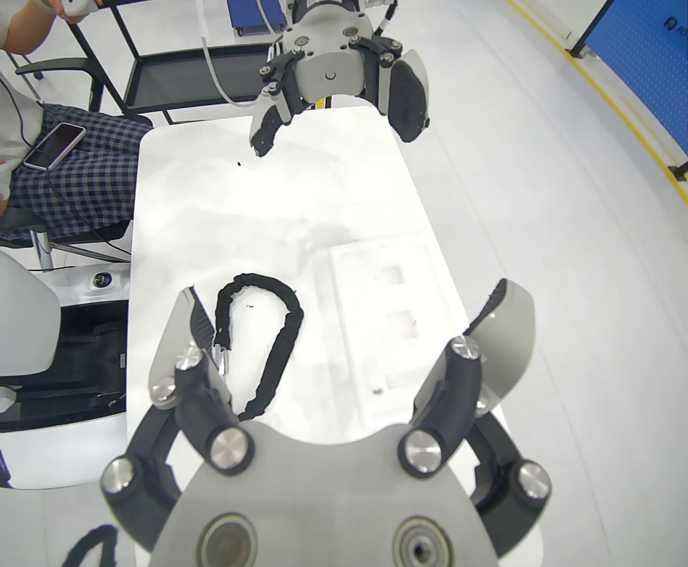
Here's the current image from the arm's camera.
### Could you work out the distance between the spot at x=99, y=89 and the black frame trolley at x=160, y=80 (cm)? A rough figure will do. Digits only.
28

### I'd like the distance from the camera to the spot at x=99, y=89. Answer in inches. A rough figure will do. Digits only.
28

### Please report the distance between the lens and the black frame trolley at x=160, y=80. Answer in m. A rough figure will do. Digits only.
0.94

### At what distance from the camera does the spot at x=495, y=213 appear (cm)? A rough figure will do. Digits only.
134

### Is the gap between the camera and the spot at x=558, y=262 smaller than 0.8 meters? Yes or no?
no

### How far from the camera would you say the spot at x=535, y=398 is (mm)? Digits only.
1013

